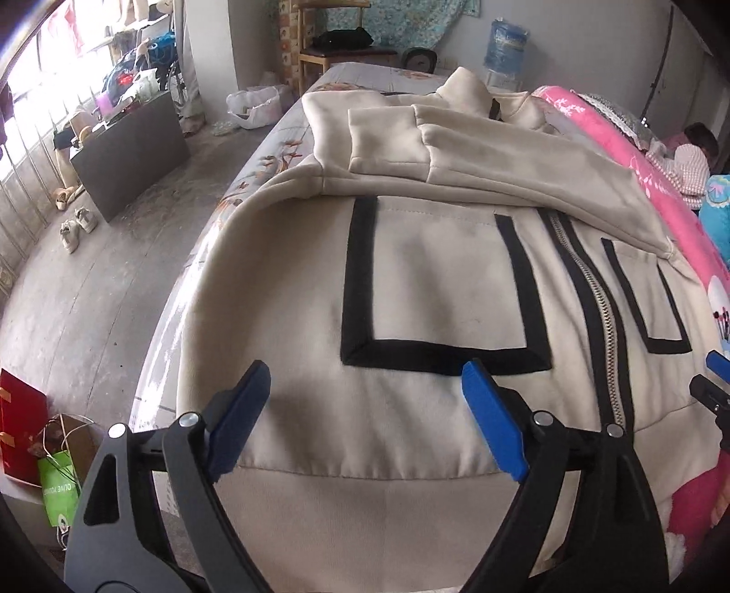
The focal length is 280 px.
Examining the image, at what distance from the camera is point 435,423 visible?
114 millimetres

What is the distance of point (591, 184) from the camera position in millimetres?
239

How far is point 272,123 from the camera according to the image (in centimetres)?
127.3

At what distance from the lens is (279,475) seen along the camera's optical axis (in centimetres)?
9.8

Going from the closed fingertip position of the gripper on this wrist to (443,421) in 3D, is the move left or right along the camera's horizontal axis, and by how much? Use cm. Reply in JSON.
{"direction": "right", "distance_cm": 3.5}

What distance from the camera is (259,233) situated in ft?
0.533

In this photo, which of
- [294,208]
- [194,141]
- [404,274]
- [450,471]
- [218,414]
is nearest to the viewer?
[218,414]

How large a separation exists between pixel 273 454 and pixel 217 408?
0.044 m

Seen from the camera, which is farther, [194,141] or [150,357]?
[194,141]

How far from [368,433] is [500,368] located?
7.5 cm

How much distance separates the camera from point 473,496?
3.77 inches

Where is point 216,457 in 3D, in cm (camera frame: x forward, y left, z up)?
(6.1, 4.3, -4.8)

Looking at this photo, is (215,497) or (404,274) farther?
(404,274)

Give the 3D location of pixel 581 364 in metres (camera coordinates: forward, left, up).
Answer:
(0.123, -0.124, -0.043)

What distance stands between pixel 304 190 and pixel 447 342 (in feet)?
0.447

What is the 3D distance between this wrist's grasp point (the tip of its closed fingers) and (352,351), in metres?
0.009

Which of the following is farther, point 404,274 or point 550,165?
point 550,165

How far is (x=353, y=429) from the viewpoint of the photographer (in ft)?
0.368

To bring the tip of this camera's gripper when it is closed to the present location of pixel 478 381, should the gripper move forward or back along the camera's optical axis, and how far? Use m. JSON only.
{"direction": "back", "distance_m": 0.032}

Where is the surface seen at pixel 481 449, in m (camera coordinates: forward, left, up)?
(0.107, -0.053, -0.073)

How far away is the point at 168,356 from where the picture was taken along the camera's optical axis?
0.131 m

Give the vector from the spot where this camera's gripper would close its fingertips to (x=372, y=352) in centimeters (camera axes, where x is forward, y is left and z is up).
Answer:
(0.2, -0.3, 0.5)

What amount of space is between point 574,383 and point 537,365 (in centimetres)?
2.7

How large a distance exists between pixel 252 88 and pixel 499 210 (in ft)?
5.585

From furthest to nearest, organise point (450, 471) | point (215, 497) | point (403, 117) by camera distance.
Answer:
1. point (403, 117)
2. point (450, 471)
3. point (215, 497)

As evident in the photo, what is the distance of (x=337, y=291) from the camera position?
0.502 ft

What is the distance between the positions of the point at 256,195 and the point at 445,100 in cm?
31.4
